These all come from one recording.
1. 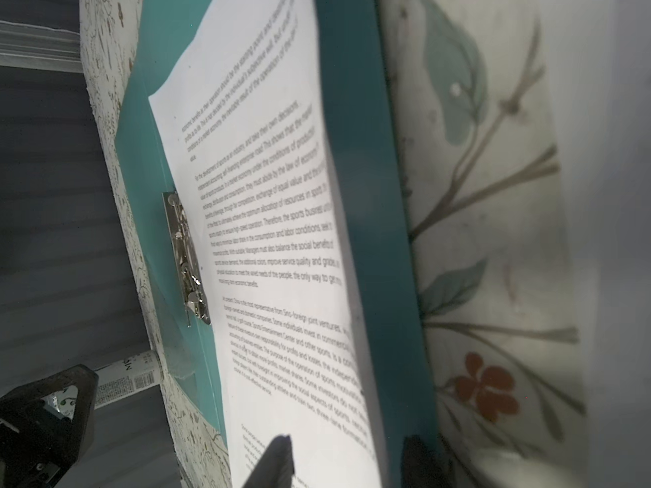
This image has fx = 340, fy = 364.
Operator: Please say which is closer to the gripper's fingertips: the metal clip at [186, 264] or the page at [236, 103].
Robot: The page
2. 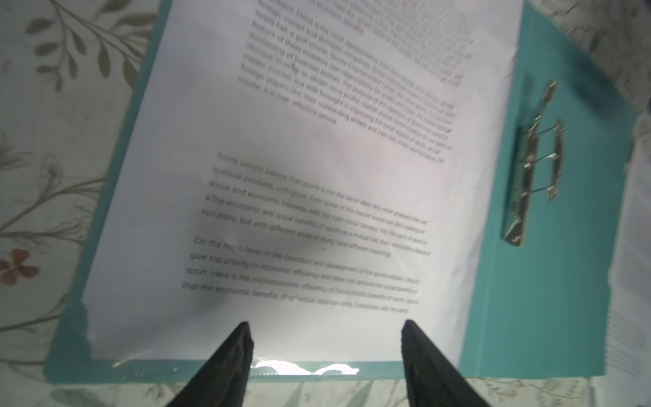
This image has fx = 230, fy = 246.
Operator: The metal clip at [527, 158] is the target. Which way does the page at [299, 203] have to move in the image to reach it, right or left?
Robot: Right
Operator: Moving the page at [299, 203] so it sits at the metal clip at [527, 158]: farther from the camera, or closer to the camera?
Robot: Farther
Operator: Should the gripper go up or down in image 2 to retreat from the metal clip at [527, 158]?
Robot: Down
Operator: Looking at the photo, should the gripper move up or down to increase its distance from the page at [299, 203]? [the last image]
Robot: Down
